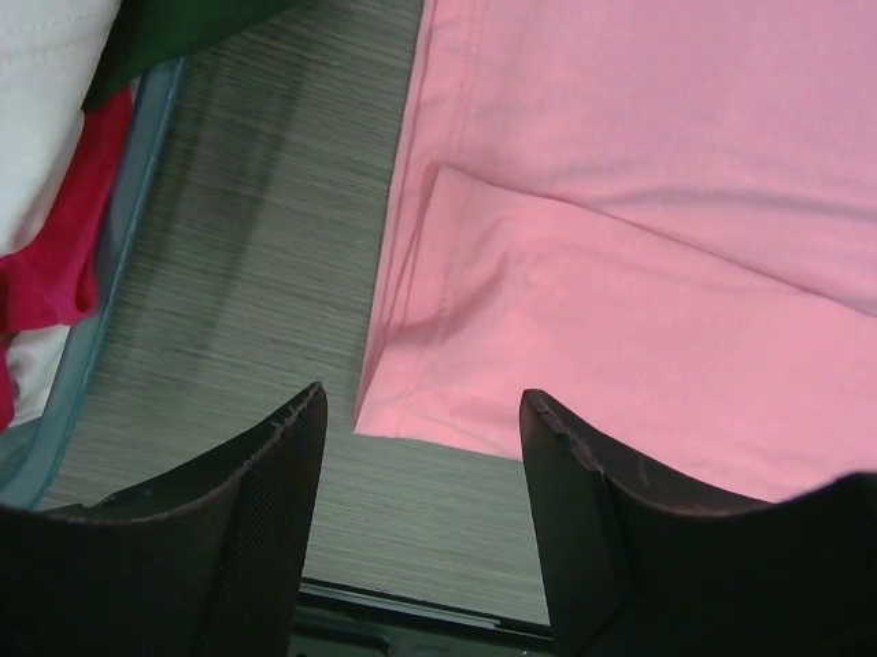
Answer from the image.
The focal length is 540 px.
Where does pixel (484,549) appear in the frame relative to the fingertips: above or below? below
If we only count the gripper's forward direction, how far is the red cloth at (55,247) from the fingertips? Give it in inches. 2.5in
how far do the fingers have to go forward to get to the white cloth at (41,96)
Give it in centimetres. 6.3cm
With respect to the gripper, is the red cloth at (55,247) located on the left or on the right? left
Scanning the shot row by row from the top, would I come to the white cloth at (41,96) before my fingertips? yes
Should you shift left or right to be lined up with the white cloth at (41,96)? left
